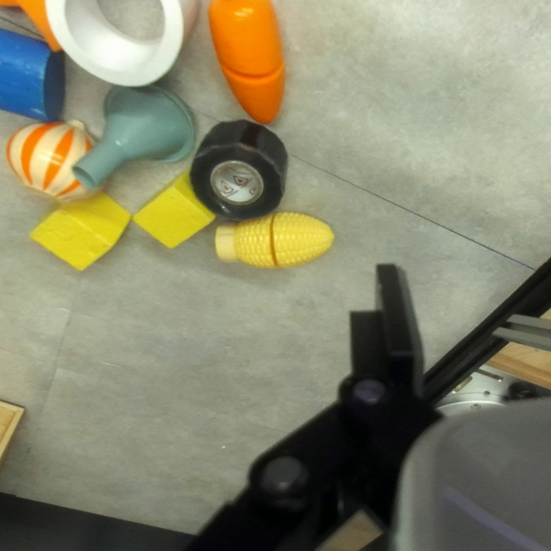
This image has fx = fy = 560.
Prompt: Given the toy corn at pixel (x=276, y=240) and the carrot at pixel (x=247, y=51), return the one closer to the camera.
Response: The carrot is the nearer one.

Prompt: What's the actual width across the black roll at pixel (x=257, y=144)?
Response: Somewhere near 5.6 cm.

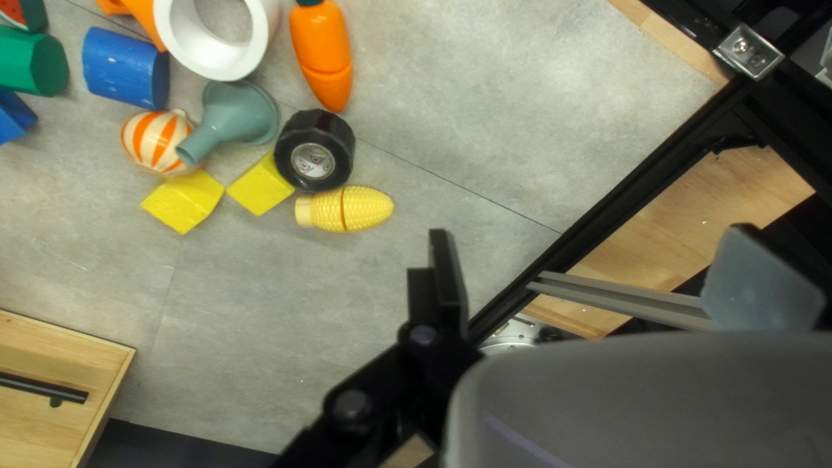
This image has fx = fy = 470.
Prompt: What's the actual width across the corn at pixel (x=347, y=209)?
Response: Somewhere near 3.6 cm.

